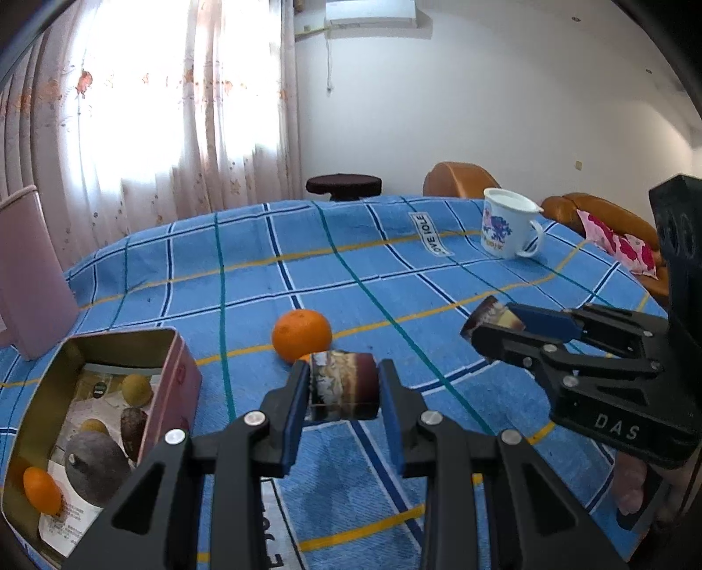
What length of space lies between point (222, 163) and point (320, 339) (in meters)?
1.543

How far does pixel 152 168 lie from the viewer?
2.803ft

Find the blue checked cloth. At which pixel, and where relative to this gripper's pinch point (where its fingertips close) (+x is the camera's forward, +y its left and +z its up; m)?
(246, 281), offset (0.178, 0.117, 0.057)

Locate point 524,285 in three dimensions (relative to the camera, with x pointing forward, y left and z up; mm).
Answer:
(304, -246, 20)

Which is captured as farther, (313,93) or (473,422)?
(313,93)

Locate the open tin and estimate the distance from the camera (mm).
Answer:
(171,355), 147 mm

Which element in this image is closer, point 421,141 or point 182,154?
point 182,154

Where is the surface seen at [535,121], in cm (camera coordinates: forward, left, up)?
(162.2, -183.3, 169.8)

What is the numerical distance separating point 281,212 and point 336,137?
2.246 meters

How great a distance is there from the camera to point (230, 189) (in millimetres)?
1443

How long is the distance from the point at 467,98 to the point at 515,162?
750mm

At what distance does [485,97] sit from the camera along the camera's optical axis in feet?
5.366

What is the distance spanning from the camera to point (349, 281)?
1.014 ft

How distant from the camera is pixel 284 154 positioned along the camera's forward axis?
6.373 feet

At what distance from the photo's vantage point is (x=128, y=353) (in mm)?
173

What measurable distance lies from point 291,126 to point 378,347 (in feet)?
7.699

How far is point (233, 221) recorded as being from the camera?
0.352 m

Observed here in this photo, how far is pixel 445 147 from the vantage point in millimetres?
2010
